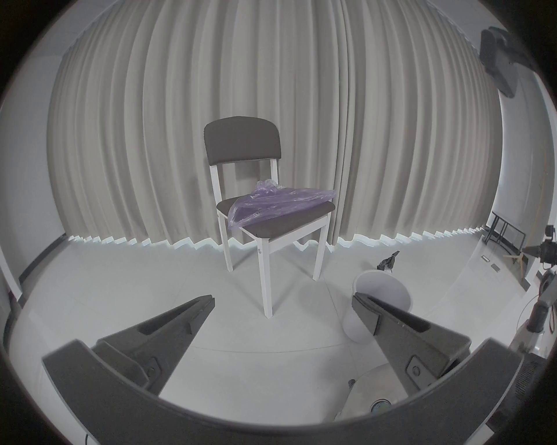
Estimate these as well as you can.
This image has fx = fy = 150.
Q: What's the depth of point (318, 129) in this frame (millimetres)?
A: 768 mm
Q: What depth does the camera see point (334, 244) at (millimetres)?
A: 1079 mm
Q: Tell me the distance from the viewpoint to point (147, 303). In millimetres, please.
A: 563 mm
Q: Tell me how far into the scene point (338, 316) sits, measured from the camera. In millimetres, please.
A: 583 mm
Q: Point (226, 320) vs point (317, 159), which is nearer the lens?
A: point (226, 320)
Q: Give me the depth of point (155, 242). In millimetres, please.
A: 1016 mm
